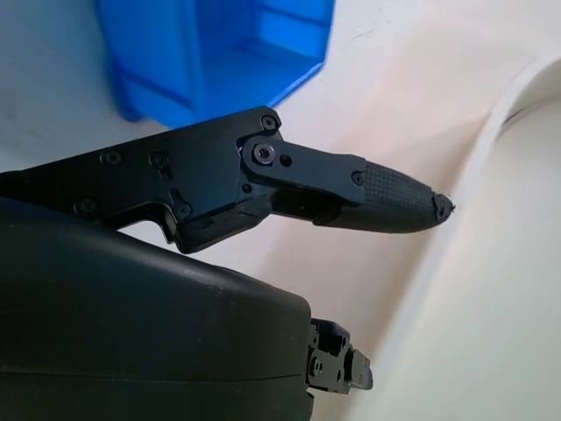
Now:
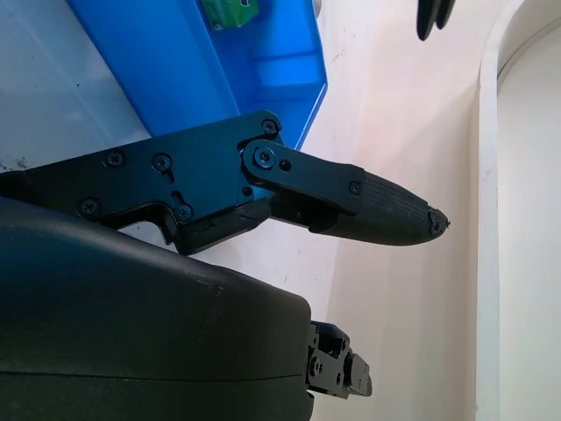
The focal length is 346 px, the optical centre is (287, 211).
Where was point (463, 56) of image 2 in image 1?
[484, 86]
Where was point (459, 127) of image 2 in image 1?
[449, 155]
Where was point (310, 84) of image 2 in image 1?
[307, 57]
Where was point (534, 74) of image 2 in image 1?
[540, 131]
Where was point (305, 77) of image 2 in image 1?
[304, 48]
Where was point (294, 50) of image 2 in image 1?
[302, 13]
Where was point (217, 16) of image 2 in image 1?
out of view
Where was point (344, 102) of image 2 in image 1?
[349, 86]
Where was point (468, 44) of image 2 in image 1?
[494, 76]
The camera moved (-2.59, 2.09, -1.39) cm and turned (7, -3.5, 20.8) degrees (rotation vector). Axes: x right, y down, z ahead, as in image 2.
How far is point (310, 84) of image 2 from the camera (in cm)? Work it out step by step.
Match in image 1: (307, 57)
Lens distortion: small
With the camera's turn undone = (307, 57) rotated by (-7, 3.5, -20.8) degrees = (280, 103)
Parallax in x = 280 - 310 = -30 px
Pixels from centre = 280 - 287 = -7 px
Depth = (focal length × move right - pixels from centre × move ahead) / parallax = (346 × (-2.59) - (-7) × (-1.39)) / (-30) = (-896.14 - 9.73) / (-30) = -905.87 / (-30) = 30.2 cm
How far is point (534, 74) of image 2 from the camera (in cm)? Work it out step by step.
Match in image 1: (540, 131)
Lens distortion: small
With the camera's turn undone = (540, 131) rotated by (-7, 3.5, -20.8) degrees = (525, 83)
Parallax in x = 525 - 534 = -9 px, too small to triangulate
Depth by eye ≈ 59.3 cm
